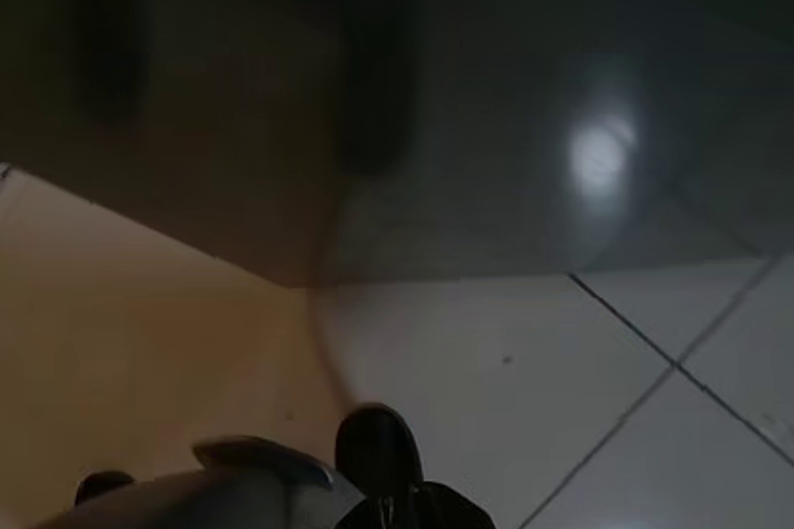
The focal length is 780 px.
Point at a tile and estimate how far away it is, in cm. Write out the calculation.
Location: (510, 375)
Opposite edges: (410, 421), (543, 277)
Apparent size = sqrt((543 - 410)^2 + (421 - 277)^2) = 196 px
Physical size: about 15.5 cm
Depth = focal length * physical size / apparent size = 780 * 15.5 / 196 = 61.7 cm
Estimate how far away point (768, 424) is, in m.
0.567
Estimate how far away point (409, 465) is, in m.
0.607
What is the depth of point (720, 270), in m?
0.585
